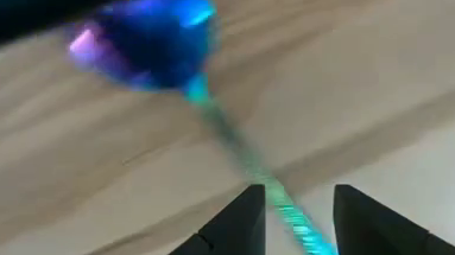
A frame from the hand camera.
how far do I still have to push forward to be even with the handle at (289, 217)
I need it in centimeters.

Roughly 7.6 centimeters ahead of the tips.

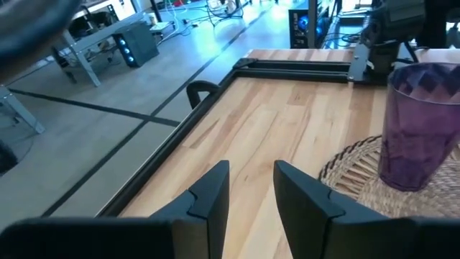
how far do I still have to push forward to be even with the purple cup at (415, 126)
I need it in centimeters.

Roughly 15.2 centimeters ahead of the tips.

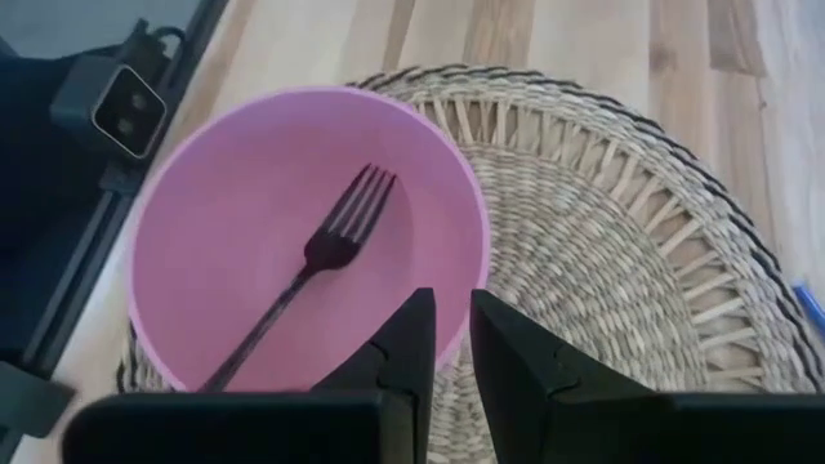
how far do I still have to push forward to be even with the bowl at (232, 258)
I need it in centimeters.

Roughly 10.1 centimeters ahead of the tips.

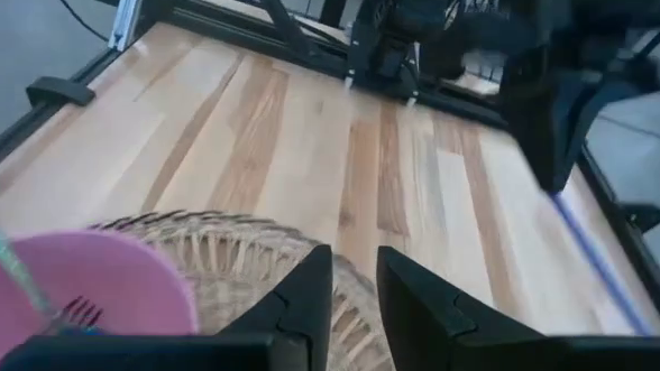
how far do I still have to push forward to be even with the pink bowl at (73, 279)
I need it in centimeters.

Roughly 10.8 centimeters ahead of the tips.

